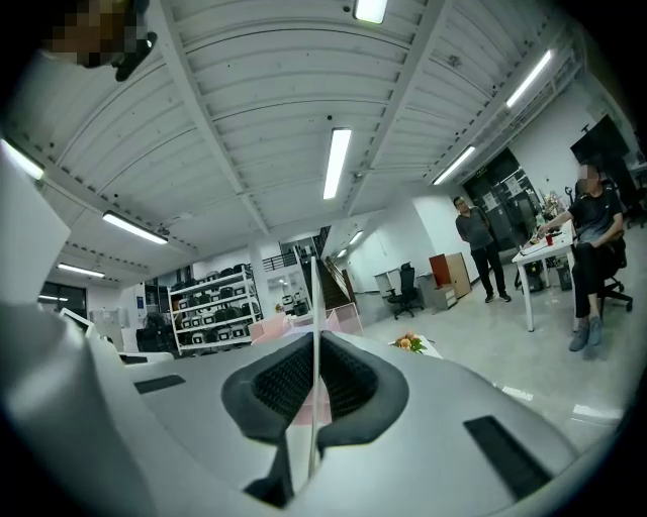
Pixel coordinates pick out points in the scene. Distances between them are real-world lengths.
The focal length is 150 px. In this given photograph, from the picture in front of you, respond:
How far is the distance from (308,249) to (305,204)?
4031 mm

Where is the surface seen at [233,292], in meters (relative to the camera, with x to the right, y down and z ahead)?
(-1.807, 0.746, 2.821)

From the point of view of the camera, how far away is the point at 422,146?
2.12 metres

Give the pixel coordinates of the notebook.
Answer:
[315, 304]

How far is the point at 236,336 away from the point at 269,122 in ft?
11.73

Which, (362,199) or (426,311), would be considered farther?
(362,199)

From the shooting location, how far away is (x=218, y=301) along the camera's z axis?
2769 millimetres

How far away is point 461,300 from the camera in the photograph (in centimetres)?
229.1

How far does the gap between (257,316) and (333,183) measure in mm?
2794

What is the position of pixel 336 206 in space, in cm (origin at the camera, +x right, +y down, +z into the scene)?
(34.6, -118.1, 353.8)

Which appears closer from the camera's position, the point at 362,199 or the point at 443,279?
the point at 443,279

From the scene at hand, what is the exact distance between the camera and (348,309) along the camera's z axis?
25.19 inches

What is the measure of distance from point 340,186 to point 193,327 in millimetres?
4344

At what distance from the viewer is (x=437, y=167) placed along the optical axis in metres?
2.67

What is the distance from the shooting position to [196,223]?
2430 mm

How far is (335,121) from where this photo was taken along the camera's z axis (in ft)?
4.87

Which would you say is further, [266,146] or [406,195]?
[406,195]

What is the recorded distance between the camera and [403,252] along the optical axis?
12.068ft
